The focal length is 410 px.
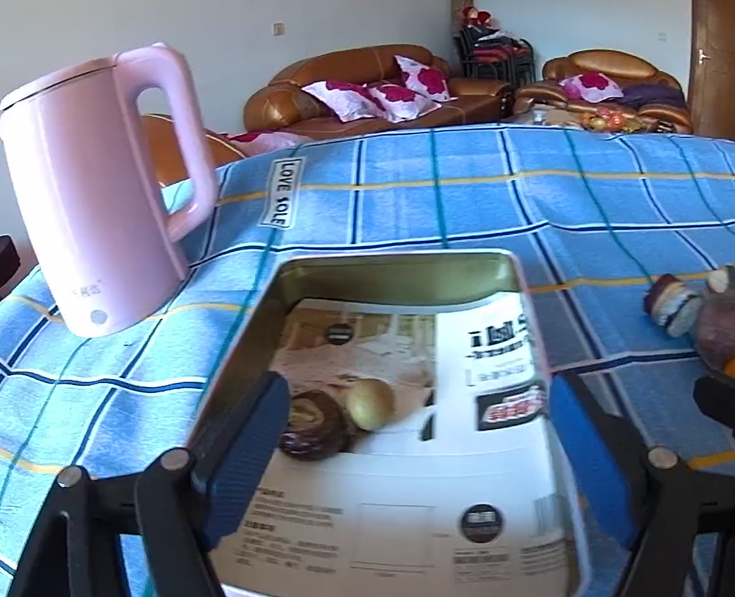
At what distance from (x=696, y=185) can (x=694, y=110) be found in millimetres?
4006

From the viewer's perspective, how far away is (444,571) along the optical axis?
0.133 metres

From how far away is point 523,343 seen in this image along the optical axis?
0.217 m

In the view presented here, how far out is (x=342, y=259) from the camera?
254 millimetres

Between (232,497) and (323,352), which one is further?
(323,352)

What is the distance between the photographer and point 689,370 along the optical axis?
7.08 inches

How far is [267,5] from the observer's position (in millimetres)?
2075

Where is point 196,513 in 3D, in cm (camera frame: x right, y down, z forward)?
(-3.6, 4.4, 7.0)

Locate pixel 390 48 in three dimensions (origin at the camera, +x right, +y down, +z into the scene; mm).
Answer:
(137, -1989, 2769)

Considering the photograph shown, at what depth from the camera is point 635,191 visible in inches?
13.41

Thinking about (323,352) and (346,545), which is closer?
(346,545)

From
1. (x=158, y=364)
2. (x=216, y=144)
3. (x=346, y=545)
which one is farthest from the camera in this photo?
(x=216, y=144)

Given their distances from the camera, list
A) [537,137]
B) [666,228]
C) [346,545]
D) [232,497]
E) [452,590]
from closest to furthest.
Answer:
1. [232,497]
2. [452,590]
3. [346,545]
4. [666,228]
5. [537,137]

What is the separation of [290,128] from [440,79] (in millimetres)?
1463

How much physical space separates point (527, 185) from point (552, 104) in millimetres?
3048

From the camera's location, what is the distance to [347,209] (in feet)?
1.214

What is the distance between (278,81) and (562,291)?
2548mm

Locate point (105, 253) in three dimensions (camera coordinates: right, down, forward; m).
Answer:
(-0.210, -0.031, 0.271)

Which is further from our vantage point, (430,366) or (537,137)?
(537,137)

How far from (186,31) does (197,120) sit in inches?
87.65

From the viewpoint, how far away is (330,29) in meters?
2.525

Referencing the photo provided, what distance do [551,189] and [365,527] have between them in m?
0.332

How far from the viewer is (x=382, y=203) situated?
0.372 metres
